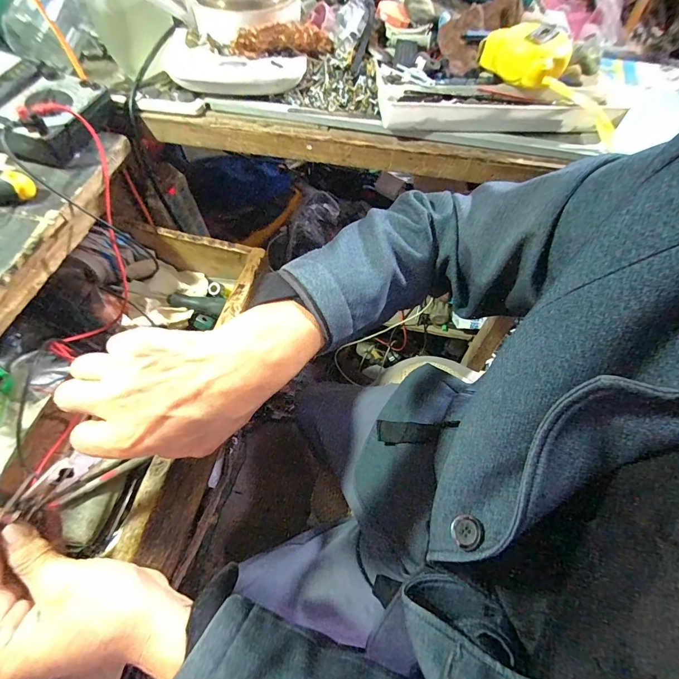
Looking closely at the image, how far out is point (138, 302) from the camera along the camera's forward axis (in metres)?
0.498

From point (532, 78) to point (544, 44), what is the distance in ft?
0.106

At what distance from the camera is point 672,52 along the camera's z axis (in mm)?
1575

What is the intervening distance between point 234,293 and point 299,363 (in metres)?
0.195

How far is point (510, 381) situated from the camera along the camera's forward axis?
0.748ft

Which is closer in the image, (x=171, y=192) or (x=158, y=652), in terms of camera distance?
(x=158, y=652)

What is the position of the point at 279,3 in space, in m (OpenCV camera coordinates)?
(-0.074, -0.413, 0.455)

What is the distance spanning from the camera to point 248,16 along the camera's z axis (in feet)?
1.398

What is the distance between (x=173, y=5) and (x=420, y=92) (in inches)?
12.11

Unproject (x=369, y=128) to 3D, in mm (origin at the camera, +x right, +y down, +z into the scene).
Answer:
(34, -243, 426)

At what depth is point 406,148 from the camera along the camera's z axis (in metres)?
0.420

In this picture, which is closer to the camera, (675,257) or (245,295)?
(675,257)

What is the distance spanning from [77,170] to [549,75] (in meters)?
0.519

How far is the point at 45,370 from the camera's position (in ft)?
1.476

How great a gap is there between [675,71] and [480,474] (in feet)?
7.140

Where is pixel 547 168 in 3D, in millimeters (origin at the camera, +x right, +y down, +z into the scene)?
(228, -187, 406)

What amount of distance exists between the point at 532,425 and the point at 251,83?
45.8cm

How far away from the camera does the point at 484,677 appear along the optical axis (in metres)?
0.238

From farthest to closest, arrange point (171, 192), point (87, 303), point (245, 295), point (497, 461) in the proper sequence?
point (171, 192)
point (87, 303)
point (245, 295)
point (497, 461)

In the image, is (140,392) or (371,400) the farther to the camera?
(371,400)

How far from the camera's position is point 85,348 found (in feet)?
1.518

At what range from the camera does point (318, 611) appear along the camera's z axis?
0.460 metres

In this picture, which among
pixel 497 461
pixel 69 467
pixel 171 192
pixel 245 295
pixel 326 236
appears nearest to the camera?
pixel 497 461
